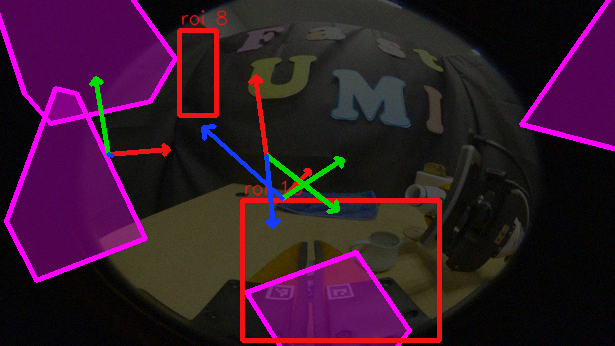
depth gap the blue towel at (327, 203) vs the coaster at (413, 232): 0.179 m.
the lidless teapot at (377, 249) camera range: 0.219 m.
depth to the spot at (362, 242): 0.239 m.
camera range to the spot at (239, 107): 0.643 m.
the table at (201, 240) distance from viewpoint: 0.258 m.
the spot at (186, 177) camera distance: 0.659 m.
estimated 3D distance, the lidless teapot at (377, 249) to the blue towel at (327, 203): 0.323 m.
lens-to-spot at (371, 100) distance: 0.619 m.
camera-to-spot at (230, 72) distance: 0.581 m.
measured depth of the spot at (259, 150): 0.703 m.
